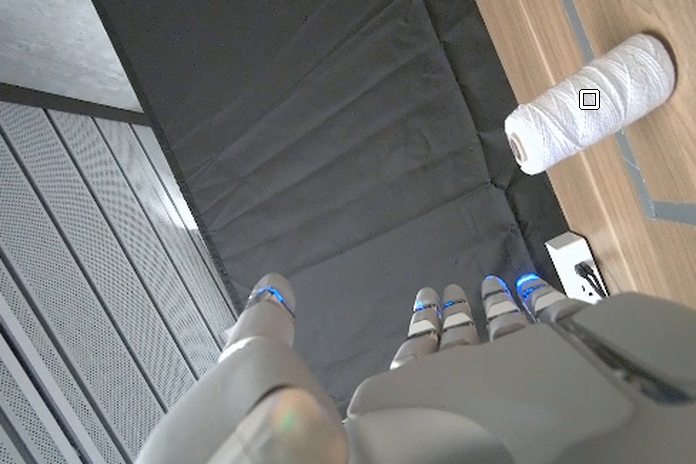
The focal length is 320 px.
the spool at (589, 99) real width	4.8 centimeters
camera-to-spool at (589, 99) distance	22.2 centimeters
